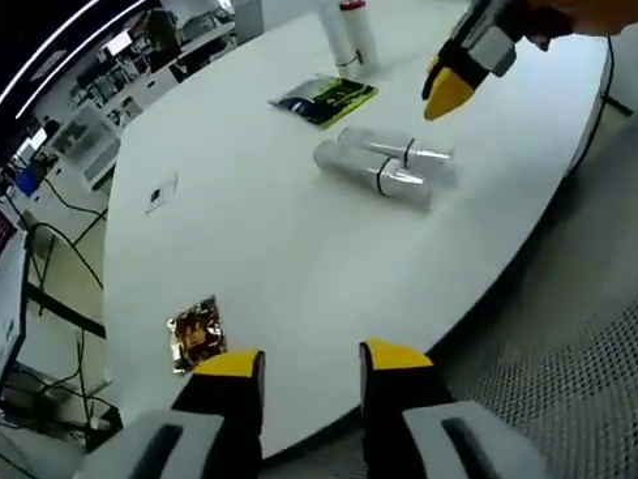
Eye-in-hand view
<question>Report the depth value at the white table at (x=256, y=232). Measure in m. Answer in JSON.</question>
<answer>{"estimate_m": 0.278}</answer>
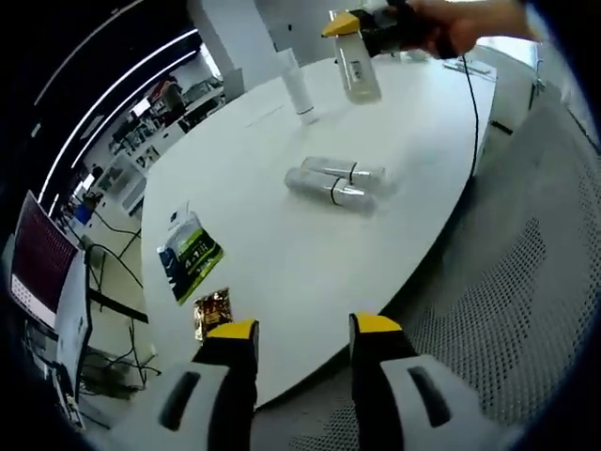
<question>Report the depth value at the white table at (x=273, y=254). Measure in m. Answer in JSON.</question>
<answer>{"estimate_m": 0.246}</answer>
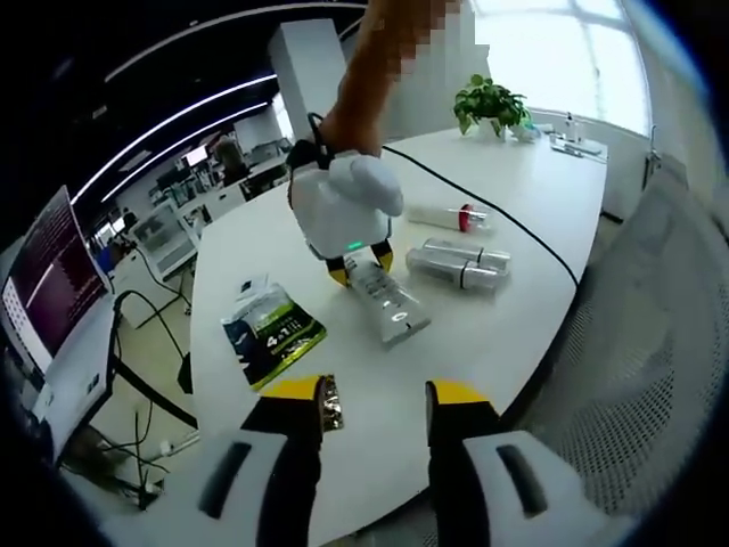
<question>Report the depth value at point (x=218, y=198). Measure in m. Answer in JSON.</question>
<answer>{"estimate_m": 1.897}</answer>
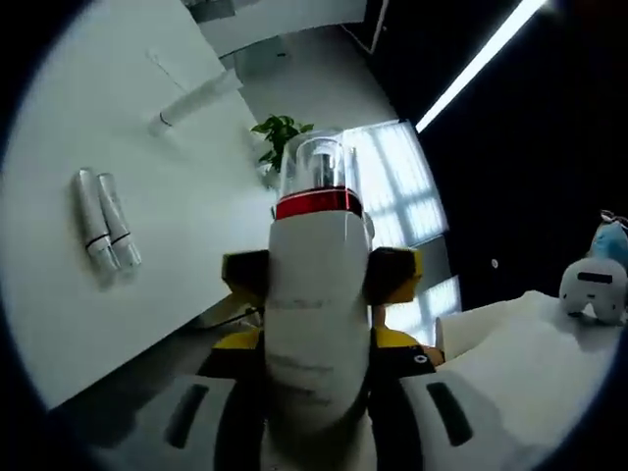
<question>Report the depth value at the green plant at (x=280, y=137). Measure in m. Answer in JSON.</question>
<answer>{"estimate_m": 1.006}</answer>
